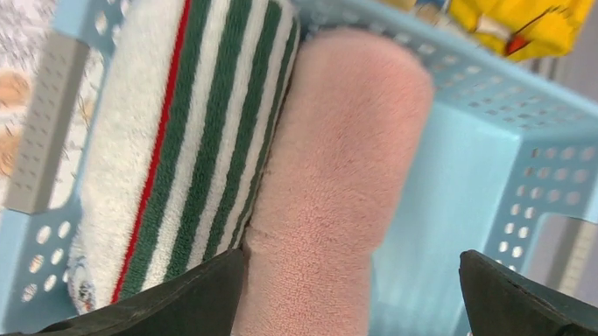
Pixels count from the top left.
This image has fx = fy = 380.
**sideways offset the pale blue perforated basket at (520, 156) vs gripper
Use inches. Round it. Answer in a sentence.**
I need to move sideways to line up with the pale blue perforated basket at (520, 156), and the move is 5 inches to the right.

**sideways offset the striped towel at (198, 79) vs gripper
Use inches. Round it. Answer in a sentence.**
I need to move sideways to line up with the striped towel at (198, 79), and the move is 3 inches to the left.

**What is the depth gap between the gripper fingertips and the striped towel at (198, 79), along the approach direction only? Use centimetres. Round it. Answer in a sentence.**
The axial distance from the jaws to the striped towel at (198, 79) is 7 centimetres.

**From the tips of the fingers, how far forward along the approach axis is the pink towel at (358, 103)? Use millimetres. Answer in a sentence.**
The remaining forward travel before the fingers are even with the pink towel at (358, 103) is 85 millimetres.

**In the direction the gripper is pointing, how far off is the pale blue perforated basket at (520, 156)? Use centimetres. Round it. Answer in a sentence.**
The pale blue perforated basket at (520, 156) lies ahead of the gripper tips, along the gripper axis, by 14 centimetres.

